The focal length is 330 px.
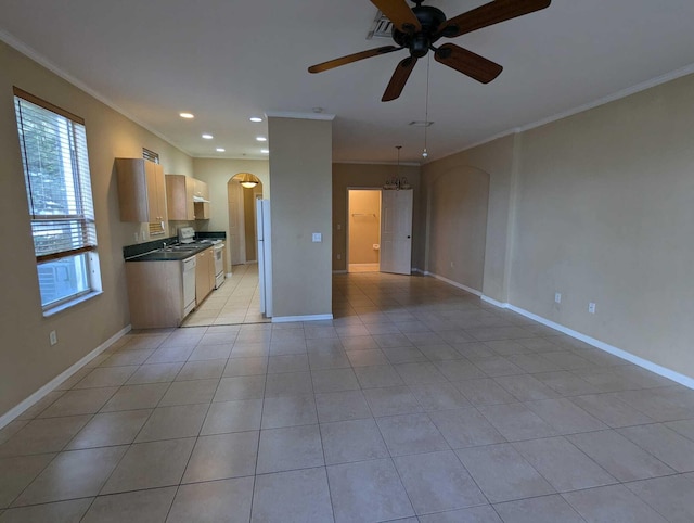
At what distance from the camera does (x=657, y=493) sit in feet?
5.71

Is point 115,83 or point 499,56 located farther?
point 115,83

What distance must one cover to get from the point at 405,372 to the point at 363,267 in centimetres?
592

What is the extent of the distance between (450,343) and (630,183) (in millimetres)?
2401

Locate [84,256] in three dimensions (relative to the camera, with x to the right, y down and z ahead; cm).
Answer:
(-264, -5, 328)

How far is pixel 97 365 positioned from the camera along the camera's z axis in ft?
10.3

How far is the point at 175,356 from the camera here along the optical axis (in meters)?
3.35

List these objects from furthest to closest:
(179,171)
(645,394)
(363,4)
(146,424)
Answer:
(179,171)
(645,394)
(146,424)
(363,4)

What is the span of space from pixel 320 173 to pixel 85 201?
251 centimetres

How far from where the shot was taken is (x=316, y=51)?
2500 millimetres

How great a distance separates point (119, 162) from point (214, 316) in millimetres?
2241

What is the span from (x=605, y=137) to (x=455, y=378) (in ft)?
9.80

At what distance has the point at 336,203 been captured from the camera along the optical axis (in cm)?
770

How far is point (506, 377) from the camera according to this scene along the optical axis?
2955mm

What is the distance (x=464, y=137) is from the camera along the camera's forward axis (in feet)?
17.3

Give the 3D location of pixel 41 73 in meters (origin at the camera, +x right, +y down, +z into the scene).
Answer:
(-2.49, -1.53, 2.66)

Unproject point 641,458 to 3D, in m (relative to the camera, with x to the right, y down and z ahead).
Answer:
(1.79, 1.20, 1.99)

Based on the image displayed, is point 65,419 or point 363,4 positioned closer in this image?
point 363,4

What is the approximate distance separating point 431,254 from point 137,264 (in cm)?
595

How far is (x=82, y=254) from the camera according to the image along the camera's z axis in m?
3.25

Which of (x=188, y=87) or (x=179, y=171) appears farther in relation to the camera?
(x=179, y=171)

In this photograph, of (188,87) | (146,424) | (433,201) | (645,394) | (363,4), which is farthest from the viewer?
(433,201)

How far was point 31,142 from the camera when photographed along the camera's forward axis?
259 cm
